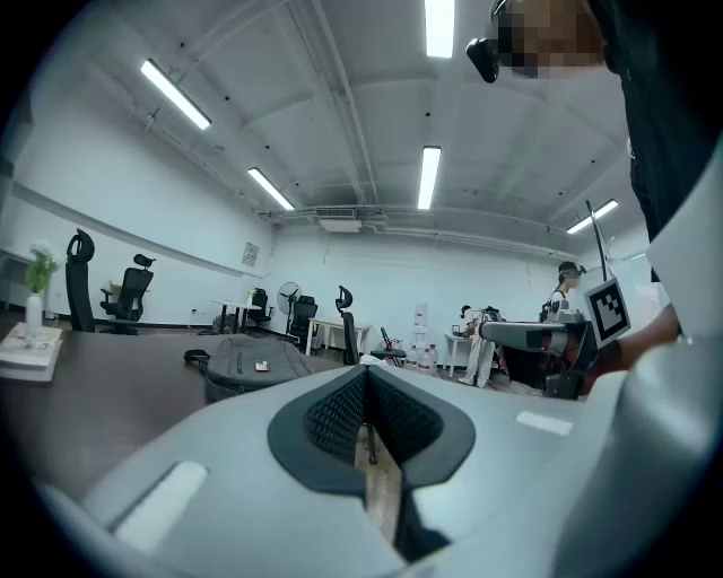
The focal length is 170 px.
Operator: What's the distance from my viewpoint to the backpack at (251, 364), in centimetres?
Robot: 48.7
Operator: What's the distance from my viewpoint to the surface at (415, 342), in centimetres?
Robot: 319.0
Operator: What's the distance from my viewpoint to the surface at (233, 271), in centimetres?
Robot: 341.0
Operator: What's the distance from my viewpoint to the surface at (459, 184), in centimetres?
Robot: 263.6
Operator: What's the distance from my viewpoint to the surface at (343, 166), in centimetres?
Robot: 263.4
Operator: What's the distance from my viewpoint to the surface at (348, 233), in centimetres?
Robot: 413.8
